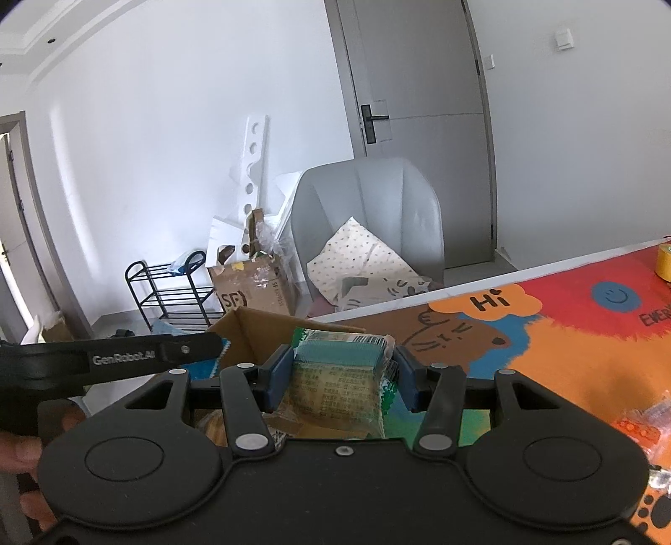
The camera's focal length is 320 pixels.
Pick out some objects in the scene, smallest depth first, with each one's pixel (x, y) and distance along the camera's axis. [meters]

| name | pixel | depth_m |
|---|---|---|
| brown cardboard box | [253, 335] | 0.317 |
| white patterned pillow | [353, 250] | 0.957 |
| gray chair | [390, 197] | 0.984 |
| gray door | [414, 67] | 1.481 |
| brown cardboard box | [261, 283] | 1.661 |
| black metal rack | [183, 307] | 2.013 |

